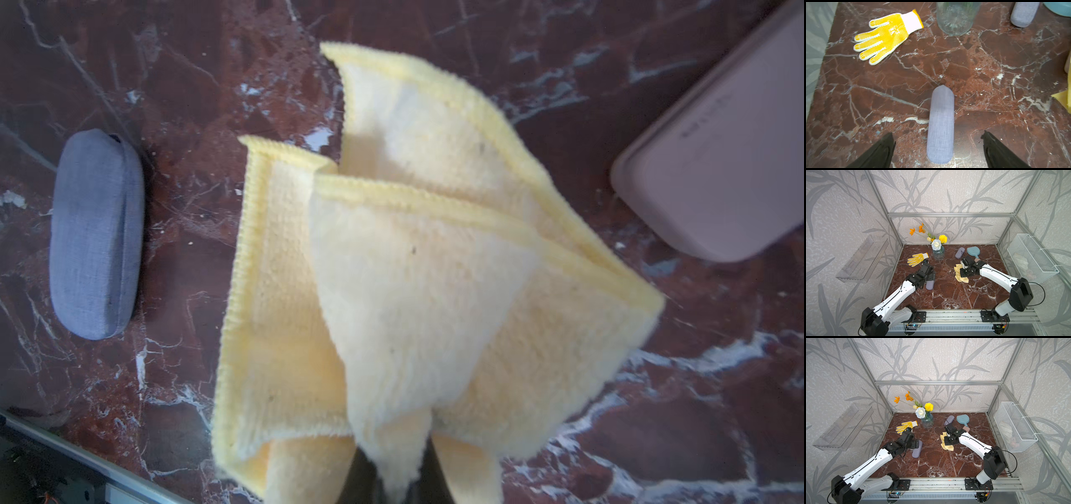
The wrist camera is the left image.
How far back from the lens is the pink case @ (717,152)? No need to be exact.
13 centimetres from the camera.
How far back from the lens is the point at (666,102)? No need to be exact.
16 centimetres from the camera.
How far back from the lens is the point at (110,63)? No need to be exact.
24 centimetres from the camera.
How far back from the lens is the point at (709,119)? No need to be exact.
13 centimetres from the camera.
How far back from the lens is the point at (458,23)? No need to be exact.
18 centimetres from the camera.
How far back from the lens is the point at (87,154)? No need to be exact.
22 centimetres from the camera.
